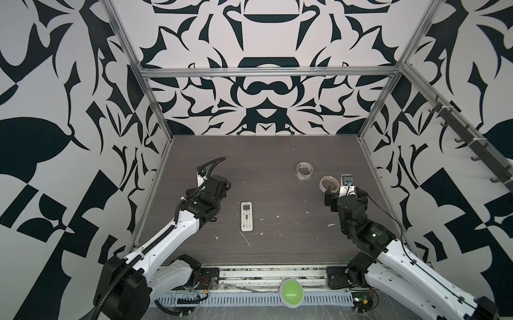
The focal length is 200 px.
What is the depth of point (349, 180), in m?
0.64
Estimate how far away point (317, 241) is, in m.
0.85
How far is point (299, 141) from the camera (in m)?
1.25
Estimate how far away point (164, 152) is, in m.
1.22
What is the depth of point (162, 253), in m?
0.46
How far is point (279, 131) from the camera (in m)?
1.26
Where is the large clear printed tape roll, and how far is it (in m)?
(301, 176), 1.008 m
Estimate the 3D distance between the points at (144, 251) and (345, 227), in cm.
53.0
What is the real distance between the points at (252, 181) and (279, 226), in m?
0.26
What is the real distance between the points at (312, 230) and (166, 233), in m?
0.61
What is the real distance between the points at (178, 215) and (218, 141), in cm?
74.0
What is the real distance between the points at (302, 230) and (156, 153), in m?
0.88
